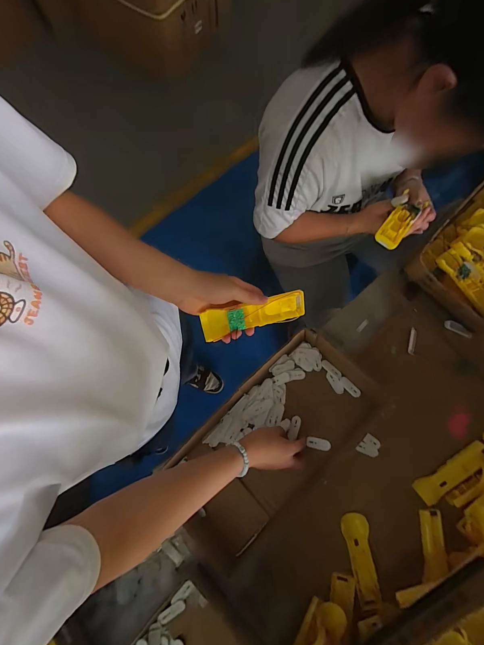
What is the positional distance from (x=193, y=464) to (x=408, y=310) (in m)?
0.551

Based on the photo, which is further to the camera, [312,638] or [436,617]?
[312,638]

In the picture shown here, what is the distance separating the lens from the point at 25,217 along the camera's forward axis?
23.4 cm

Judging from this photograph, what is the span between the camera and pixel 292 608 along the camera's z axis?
1.894 feet

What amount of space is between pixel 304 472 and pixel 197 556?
248 mm

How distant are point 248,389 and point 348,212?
0.449 meters

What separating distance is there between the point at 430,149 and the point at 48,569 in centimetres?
68.7

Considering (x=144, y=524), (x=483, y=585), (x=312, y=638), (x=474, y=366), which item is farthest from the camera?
(x=474, y=366)

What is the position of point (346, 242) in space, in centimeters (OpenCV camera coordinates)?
(29.4, -22.6, 81.8)

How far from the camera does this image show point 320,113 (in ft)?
1.494

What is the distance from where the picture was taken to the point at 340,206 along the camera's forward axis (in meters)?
0.632

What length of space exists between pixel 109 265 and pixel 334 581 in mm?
708

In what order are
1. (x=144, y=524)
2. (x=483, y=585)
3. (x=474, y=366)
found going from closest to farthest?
(x=144, y=524)
(x=483, y=585)
(x=474, y=366)

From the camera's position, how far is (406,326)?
650 mm

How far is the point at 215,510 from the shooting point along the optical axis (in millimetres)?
589

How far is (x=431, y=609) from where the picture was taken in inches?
17.86

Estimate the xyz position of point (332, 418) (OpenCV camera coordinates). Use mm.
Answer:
(187, 196, 606)

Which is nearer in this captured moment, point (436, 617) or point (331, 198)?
point (436, 617)

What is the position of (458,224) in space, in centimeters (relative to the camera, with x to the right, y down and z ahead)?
(49.4, -22.4, 66.0)

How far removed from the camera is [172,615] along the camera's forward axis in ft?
1.689

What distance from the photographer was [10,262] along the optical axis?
0.694 feet

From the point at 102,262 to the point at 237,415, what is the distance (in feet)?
1.335
